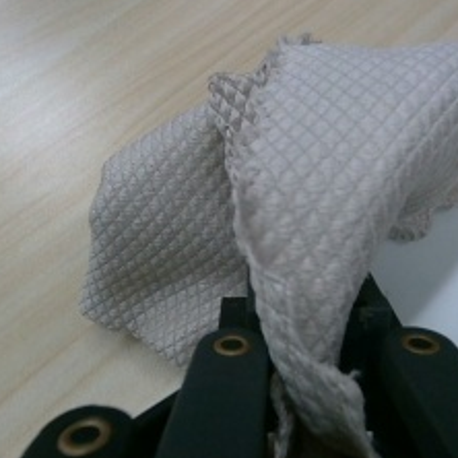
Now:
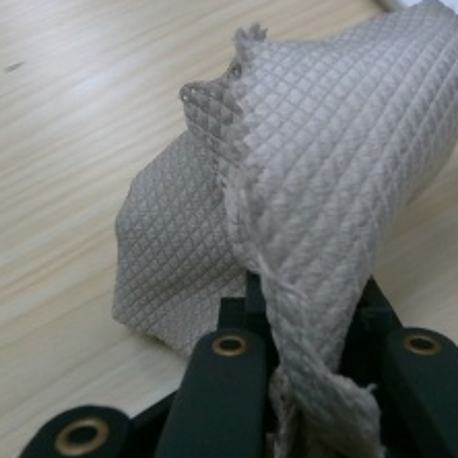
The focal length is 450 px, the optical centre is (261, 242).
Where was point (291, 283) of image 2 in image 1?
moved
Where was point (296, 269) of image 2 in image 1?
moved
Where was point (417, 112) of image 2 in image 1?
moved
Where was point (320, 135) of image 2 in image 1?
moved
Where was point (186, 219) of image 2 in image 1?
moved
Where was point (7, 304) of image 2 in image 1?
out of view
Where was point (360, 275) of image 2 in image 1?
moved
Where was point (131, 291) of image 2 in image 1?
moved
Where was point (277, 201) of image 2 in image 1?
moved
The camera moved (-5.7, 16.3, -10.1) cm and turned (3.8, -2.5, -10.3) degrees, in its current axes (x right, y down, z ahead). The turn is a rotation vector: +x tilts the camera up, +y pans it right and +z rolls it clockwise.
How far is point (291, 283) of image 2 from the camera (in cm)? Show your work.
Match in image 1: it moved, so can't triangulate
Estimated depth ≈ 7.6 cm
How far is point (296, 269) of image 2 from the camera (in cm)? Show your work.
Match in image 1: it moved, so can't triangulate
Estimated depth ≈ 7.7 cm
